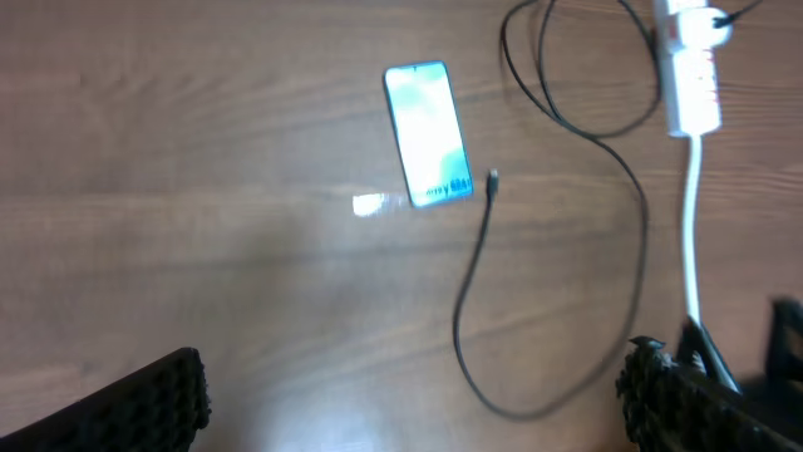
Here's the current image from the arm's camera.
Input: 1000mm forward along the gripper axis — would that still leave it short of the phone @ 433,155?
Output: No
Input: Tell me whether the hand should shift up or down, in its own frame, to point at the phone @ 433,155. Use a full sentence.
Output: To aim directly at the phone @ 433,155, the end effector must shift, in its own frame, down.
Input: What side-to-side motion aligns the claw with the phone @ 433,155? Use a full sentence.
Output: The side-to-side move that centers the gripper on the phone @ 433,155 is 3.5cm right.
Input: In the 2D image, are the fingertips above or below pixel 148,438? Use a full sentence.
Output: The fingertips appear above pixel 148,438 in the 2D image.
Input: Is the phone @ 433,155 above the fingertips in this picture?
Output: Yes.
